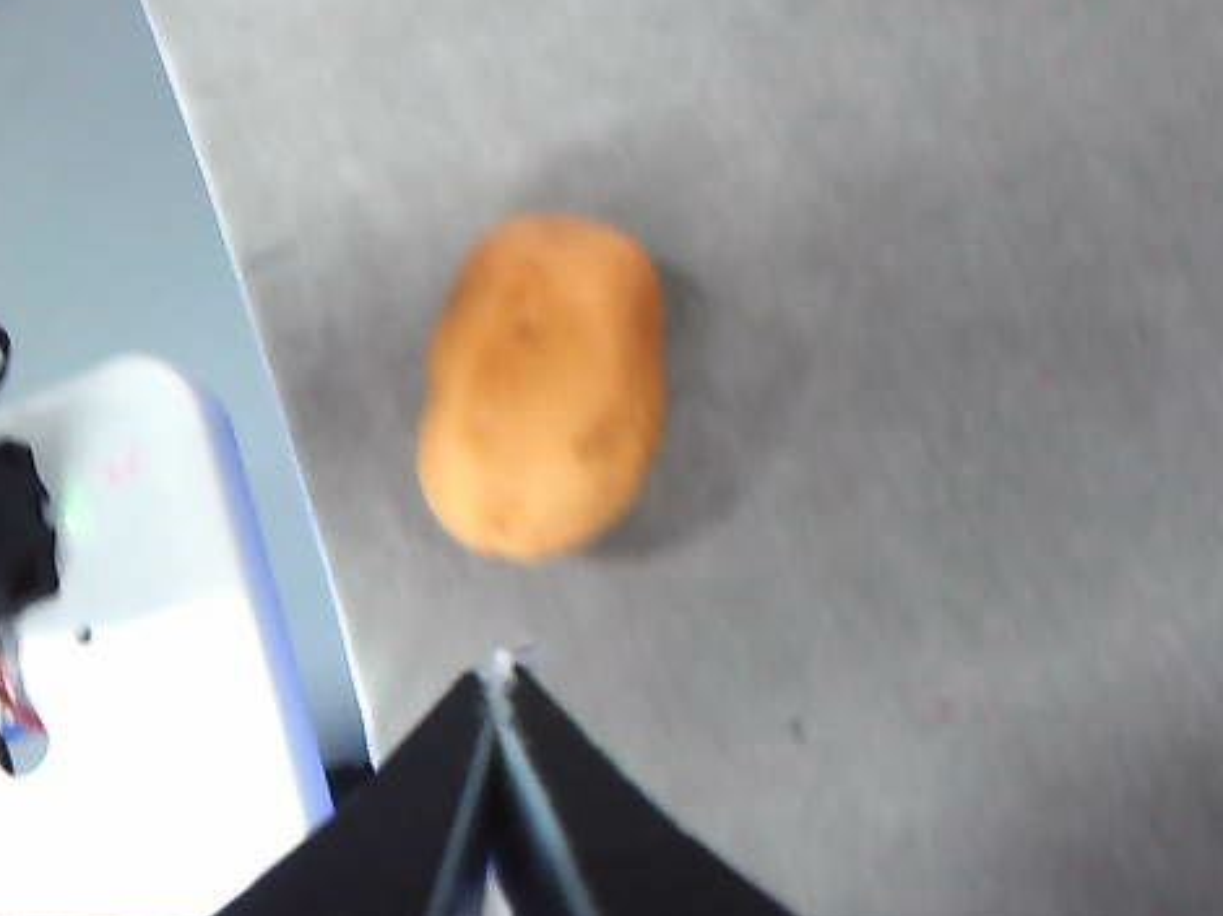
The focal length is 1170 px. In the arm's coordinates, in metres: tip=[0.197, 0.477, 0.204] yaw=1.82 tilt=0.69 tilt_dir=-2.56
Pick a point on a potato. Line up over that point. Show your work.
Potato: pixel (545, 394)
Where the gripper would land: (681, 756)
Error right in the picture ~ -0.024 m
Error up in the picture ~ 0.083 m
Picture right, in the arm's axes = (cos(yaw), sin(yaw)) = (cos(1.82), sin(1.82)) = (-0.247, 0.969)
Picture up, in the arm's axes = (-sin(yaw), cos(yaw)) = (-0.969, -0.247)
Move = error right * picture right + error up * picture up = -0.024 * (-0.247, 0.969) + 0.083 * (-0.969, -0.247) = (-0.074, -0.044) m
Goal = tip + move = (0.197, 0.477) + (-0.074, -0.044) = (0.123, 0.433) m
Length of the move = sqrt((-0.074)**2 + (-0.044)**2) = 0.086 m
Already lined up (within 0.02 m)? 0.086 >= 0.02, so no
